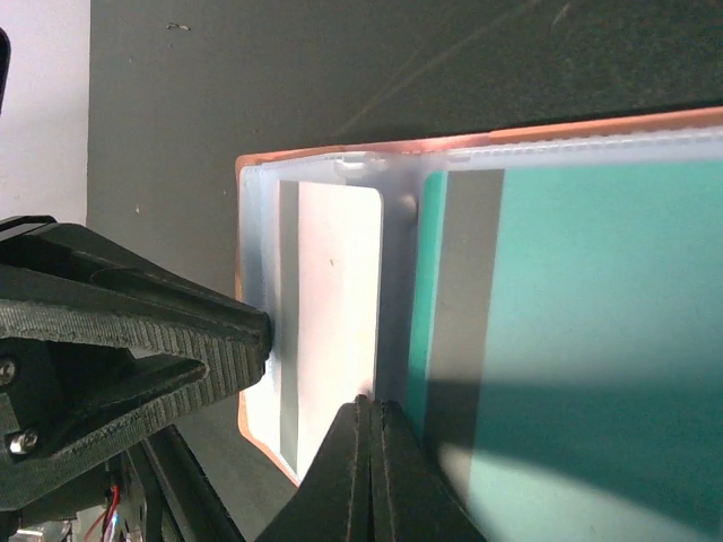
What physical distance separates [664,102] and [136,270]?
0.439ft

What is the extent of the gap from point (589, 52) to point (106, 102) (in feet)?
1.459

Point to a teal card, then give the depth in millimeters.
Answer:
(588, 316), 62 millimeters

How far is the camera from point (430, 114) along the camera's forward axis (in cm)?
9.8

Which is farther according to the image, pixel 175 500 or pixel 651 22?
pixel 175 500

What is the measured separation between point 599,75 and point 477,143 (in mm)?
24

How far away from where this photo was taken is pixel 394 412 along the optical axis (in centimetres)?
8.5

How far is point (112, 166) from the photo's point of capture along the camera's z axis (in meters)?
0.386

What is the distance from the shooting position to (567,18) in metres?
0.074

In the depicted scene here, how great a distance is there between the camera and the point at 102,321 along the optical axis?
0.367 feet

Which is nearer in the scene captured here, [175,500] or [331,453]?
[331,453]

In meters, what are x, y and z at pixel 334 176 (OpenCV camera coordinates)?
(-0.005, -0.023, 0.104)

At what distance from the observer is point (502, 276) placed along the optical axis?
0.238 ft

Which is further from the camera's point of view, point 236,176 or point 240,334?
point 236,176

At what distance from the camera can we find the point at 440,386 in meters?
0.083

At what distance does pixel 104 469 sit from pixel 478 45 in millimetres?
361

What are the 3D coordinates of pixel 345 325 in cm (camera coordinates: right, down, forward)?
(-0.3, 1.3, 10.4)

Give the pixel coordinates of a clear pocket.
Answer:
(395,282)

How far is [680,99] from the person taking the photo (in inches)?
2.43
